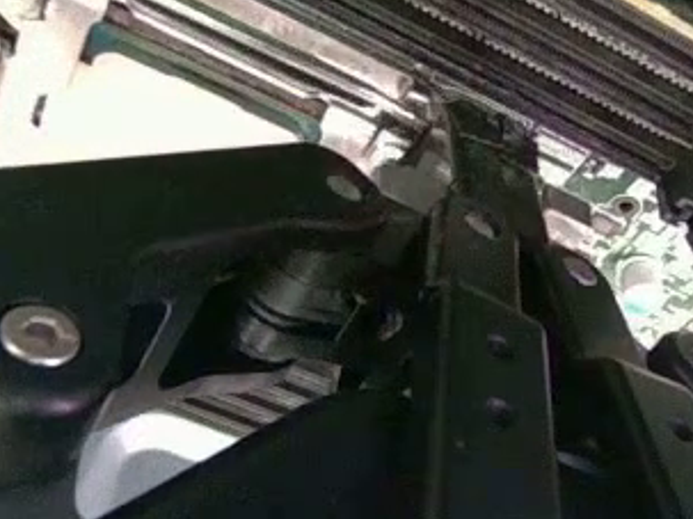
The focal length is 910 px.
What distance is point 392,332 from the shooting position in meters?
0.105

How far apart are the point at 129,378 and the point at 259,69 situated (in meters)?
0.075

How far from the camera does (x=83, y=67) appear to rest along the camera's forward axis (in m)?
0.155

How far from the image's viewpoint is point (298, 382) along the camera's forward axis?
0.113 meters

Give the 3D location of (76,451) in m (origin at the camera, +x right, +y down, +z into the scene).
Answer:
(-0.021, 0.015, 0.073)

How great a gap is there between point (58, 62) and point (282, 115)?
0.127 feet

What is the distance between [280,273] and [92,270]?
30 millimetres

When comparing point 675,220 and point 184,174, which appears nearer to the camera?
point 184,174

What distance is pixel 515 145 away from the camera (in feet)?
0.489

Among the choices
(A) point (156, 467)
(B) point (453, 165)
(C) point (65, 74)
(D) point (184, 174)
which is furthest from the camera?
(A) point (156, 467)

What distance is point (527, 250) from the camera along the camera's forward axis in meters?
0.124

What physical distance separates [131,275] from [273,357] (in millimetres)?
31

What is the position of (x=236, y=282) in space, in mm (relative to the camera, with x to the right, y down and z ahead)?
(-13, 3, 108)

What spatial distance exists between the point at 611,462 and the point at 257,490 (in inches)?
1.50

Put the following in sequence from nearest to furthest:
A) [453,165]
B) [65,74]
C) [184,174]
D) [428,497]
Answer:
[428,497]
[184,174]
[453,165]
[65,74]

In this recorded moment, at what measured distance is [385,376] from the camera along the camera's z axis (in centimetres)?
9.9

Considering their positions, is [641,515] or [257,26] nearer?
[641,515]

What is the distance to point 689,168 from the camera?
15.1 centimetres

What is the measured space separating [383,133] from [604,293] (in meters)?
0.054

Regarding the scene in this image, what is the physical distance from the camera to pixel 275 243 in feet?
0.328

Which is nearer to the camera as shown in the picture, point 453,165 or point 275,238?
point 275,238

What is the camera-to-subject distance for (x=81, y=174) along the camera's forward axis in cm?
9.0

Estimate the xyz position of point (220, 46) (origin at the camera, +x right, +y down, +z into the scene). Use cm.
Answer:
(-2.1, -3.6, 15.1)
